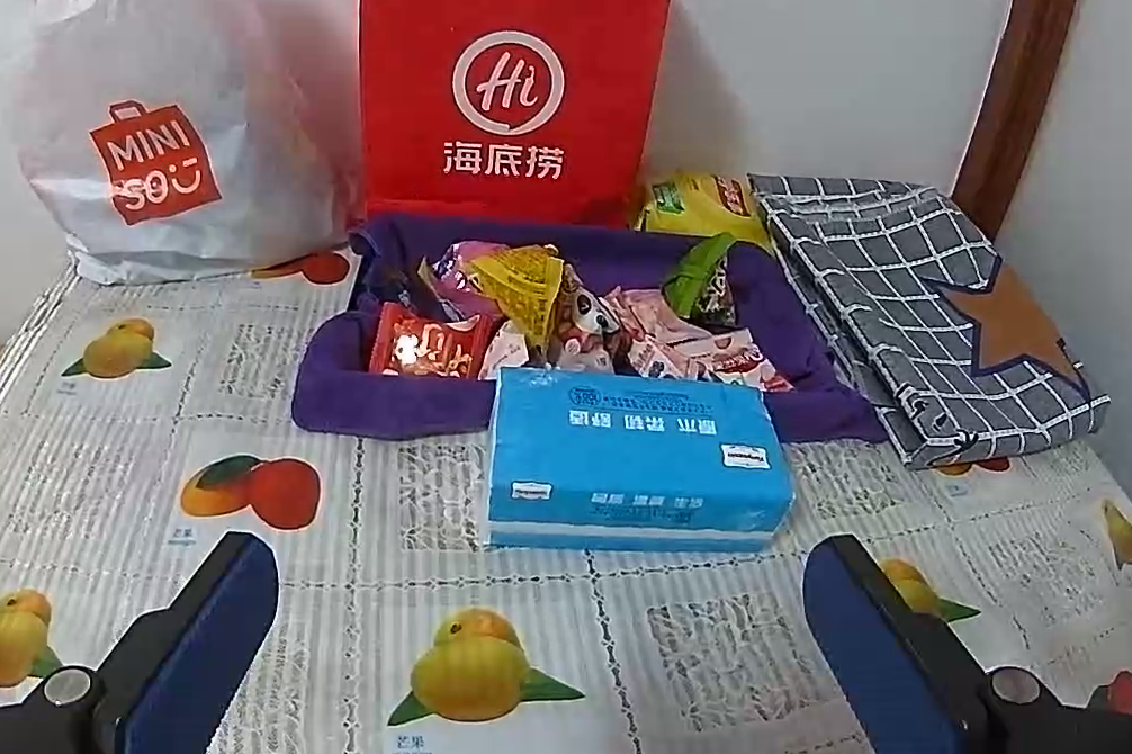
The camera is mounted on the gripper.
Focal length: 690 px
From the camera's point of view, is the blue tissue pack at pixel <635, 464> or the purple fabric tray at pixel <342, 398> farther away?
the purple fabric tray
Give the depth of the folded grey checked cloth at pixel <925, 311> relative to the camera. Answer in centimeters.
54.9 centimeters
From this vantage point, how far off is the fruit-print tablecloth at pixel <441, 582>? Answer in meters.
0.334 meters
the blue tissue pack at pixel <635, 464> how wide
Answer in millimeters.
93 millimeters
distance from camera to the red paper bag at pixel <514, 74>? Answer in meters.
0.494 meters
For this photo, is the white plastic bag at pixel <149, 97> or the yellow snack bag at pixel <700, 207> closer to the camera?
the white plastic bag
